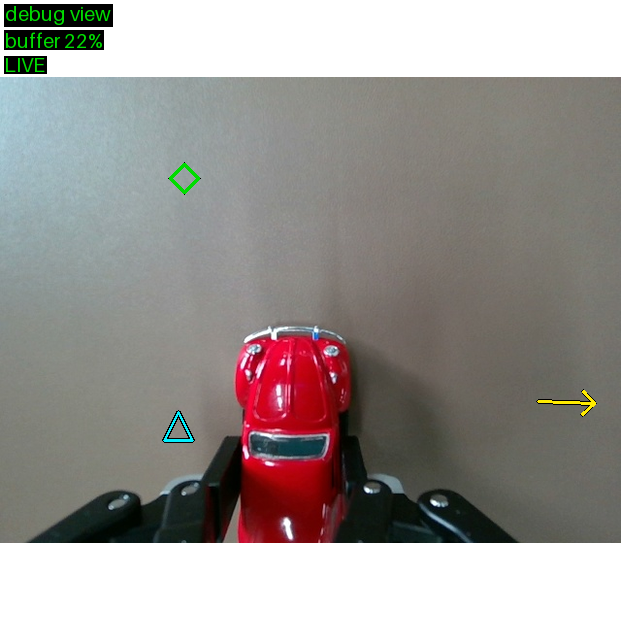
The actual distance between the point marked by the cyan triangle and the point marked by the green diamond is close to 11 cm.
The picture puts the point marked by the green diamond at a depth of 16 cm.
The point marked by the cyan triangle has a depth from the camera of 17 cm.
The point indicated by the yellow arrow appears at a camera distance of 15 cm.
